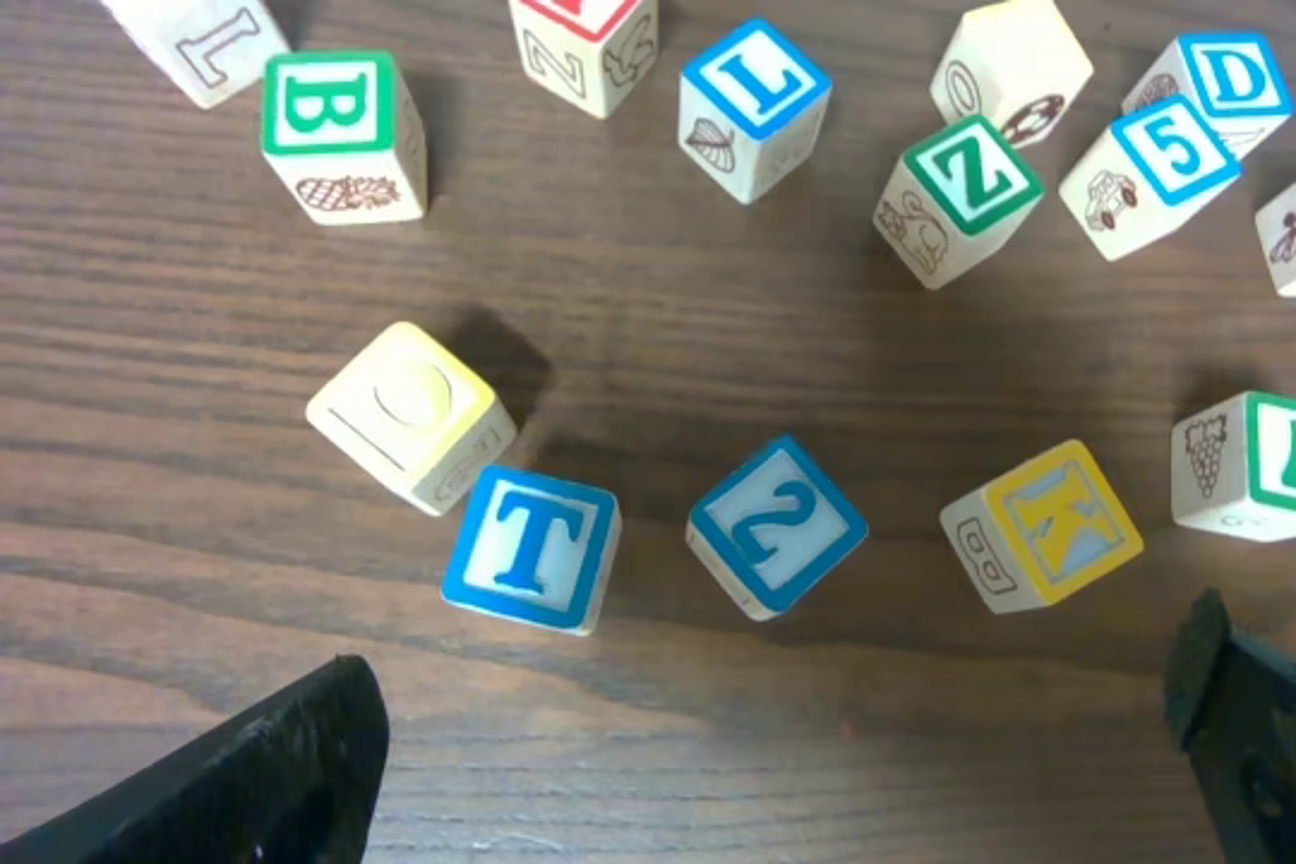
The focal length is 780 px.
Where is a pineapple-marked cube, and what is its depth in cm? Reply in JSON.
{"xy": [344, 142], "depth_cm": 18.3}
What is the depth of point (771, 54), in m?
0.206
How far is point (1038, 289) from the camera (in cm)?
23.1
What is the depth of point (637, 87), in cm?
23.4
